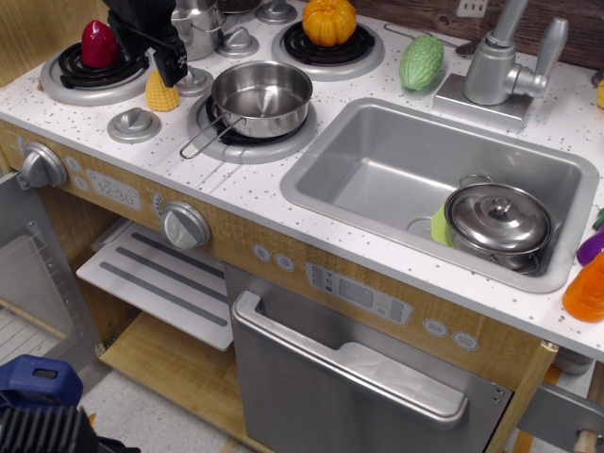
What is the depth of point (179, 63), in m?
0.539
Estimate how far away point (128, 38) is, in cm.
57.5
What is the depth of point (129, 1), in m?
0.495
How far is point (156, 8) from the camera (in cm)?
52.3
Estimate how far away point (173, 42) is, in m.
0.520
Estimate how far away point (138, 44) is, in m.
0.591
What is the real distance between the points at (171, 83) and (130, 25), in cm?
6.6
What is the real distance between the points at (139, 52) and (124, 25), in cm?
4.2
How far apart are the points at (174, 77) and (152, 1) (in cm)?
8.1
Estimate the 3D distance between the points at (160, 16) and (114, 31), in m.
0.063
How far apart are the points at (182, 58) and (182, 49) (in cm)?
1.3
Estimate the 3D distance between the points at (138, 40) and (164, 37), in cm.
7.8
